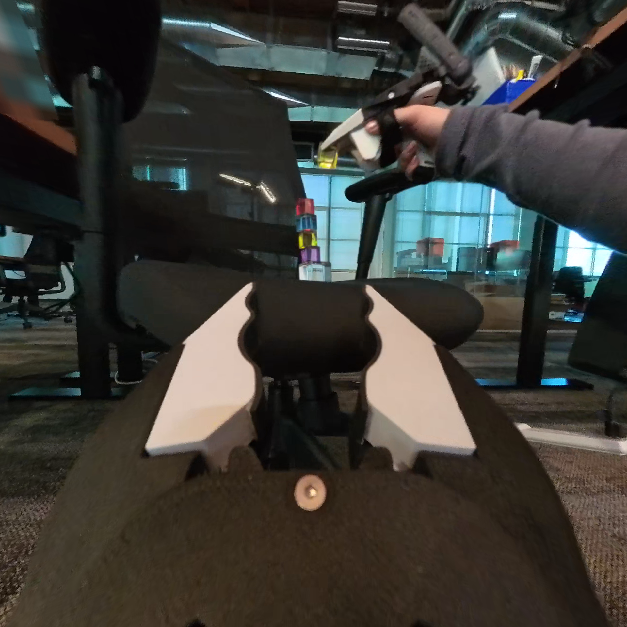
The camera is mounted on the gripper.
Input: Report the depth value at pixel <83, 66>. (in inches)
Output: Depth: 10.7 in.
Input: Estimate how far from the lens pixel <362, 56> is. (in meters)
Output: Looks like 2.756 m.
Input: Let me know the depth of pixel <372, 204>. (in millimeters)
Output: Estimated at 636 mm.
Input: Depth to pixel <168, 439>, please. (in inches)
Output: It's roughly 2.5 in from the lens.
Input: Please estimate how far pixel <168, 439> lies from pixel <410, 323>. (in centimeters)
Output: I'd say 8.8 cm.
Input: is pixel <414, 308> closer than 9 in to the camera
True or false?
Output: False.
